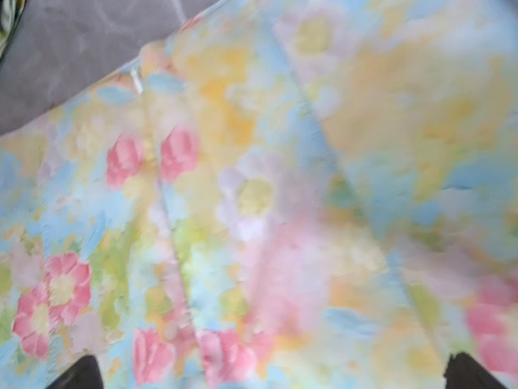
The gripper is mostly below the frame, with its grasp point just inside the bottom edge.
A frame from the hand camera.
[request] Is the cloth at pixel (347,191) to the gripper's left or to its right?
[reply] right
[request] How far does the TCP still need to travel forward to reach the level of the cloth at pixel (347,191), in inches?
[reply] 4.3 in
